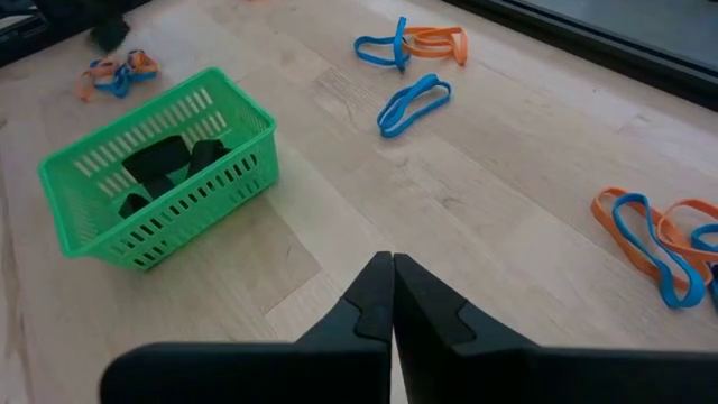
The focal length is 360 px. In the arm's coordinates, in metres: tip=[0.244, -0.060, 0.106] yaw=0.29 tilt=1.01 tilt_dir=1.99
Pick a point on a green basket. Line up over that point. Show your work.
Green basket: at (205, 110)
Spot straight below the gripper: (425, 358)
Gap right in the image ~ -0.166 m
Gap up in the image ~ 0.203 m
Image right, in the arm's axes = (cos(yaw), sin(yaw)) = (cos(0.29), sin(0.29)) = (0.958, 0.286)
Image up, in the arm's axes = (-sin(yaw), cos(yaw)) = (-0.286, 0.958)
Move = gap right * image right + gap up * image up = -0.166 * (0.958, 0.286) + 0.203 * (-0.286, 0.958) = (-0.217, 0.147) m
Goal = tip + move = (0.244, -0.060) + (-0.217, 0.147) = (0.027, 0.087) m
Distance to move = sqrt((-0.217)**2 + 0.147**2) = 0.262 m
Lined up before the move (within 0.02 m)? 0.262 >= 0.02, so no
